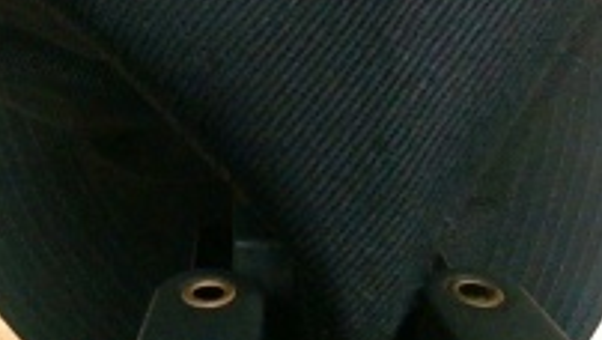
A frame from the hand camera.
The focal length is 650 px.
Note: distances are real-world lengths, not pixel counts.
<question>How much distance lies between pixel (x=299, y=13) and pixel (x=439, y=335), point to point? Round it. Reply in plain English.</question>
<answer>Around 4 cm, point to point.</answer>
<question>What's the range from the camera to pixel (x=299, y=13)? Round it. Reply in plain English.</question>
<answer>7 cm or so.</answer>
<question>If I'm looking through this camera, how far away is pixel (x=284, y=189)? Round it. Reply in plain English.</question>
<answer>Approximately 7 cm.</answer>
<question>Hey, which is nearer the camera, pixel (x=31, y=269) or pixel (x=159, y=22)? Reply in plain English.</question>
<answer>Pixel (x=159, y=22), by the look of it.</answer>
